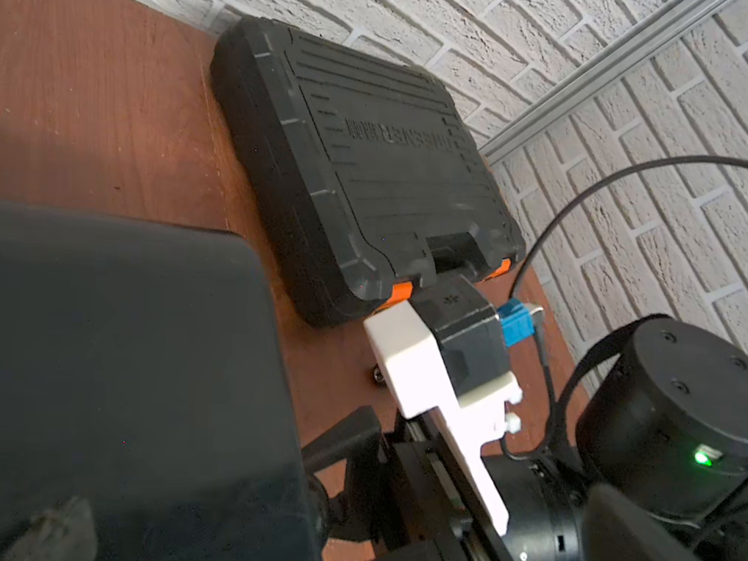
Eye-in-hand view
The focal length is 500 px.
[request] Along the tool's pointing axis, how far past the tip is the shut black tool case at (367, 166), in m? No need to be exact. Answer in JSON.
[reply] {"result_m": 0.37}
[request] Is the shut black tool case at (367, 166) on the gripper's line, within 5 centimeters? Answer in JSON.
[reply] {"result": false}
